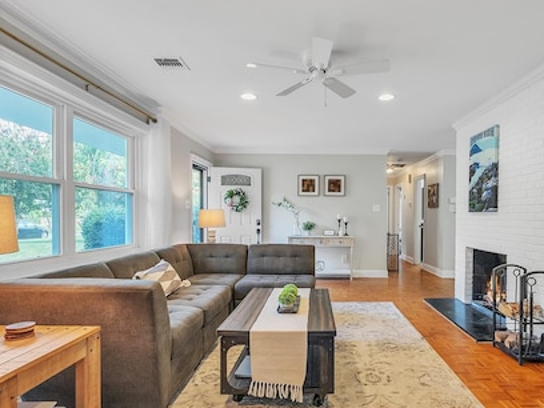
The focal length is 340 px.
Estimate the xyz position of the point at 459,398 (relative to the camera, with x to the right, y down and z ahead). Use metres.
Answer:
(1.18, 1.22, 1.95)

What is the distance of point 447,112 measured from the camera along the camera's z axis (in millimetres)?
3909

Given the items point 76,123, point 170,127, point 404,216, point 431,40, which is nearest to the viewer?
point 431,40

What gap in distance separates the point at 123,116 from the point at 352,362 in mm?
3082

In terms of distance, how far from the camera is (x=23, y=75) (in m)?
2.56

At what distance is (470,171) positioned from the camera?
12.9ft

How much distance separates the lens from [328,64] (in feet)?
8.45

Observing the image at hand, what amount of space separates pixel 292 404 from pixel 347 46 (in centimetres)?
241

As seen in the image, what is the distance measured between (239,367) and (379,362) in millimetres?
1095

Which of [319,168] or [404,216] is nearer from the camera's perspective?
[319,168]

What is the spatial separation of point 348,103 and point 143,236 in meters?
2.73

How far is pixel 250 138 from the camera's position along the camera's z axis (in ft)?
18.7

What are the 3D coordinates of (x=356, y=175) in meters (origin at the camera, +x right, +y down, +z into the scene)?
(1.65, -0.53, 6.36)

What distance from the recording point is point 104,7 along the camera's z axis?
7.48ft

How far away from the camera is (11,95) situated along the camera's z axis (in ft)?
8.67

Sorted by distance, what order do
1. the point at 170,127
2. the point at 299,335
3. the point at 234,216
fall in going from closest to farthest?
the point at 299,335 → the point at 170,127 → the point at 234,216

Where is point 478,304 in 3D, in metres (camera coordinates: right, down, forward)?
(2.56, 1.25, 3.87)

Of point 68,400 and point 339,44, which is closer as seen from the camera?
point 68,400

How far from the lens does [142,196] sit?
4101mm

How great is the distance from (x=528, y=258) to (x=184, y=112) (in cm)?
405

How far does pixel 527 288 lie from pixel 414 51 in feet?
7.43

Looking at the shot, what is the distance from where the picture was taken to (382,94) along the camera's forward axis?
11.1 ft

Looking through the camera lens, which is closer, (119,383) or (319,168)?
(119,383)
